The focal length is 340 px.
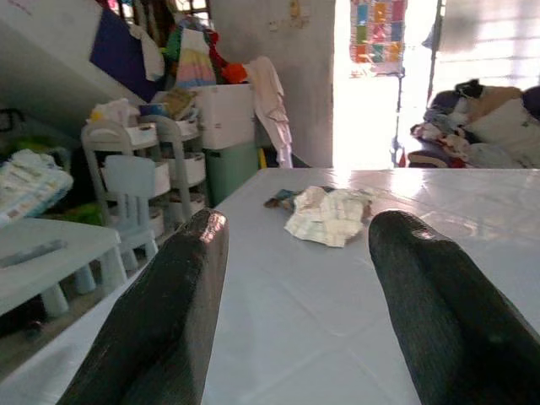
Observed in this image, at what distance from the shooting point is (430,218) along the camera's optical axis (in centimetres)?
51.7

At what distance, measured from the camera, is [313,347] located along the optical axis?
26.7 cm

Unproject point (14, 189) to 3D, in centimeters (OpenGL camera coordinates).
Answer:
(-102.5, 2.9, -139.2)

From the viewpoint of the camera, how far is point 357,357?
0.838 feet

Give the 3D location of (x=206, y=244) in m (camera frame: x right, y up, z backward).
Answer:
(-0.014, -0.011, -0.077)

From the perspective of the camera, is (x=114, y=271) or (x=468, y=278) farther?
(x=114, y=271)

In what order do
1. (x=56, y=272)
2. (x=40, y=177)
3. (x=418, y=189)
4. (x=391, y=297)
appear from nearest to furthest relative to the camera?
(x=391, y=297) < (x=418, y=189) < (x=56, y=272) < (x=40, y=177)

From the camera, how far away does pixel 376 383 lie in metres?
0.233

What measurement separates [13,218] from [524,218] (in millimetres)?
1603

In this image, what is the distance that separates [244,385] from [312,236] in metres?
0.231

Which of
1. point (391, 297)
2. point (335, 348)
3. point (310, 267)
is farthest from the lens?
point (310, 267)

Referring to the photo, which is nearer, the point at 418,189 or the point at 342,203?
the point at 342,203

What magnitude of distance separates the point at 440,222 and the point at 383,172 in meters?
0.318

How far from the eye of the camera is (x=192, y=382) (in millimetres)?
65

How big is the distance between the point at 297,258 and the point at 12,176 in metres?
1.490

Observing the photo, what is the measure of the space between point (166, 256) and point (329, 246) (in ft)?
1.209

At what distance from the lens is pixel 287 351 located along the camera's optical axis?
264 mm

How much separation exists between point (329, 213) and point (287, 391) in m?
0.245

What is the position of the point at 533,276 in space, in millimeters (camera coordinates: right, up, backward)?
(276, -83, -354)

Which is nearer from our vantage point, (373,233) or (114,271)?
(373,233)

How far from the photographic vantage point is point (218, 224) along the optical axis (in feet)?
0.301

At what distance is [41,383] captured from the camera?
247mm

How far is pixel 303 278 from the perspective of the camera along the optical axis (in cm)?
36.1
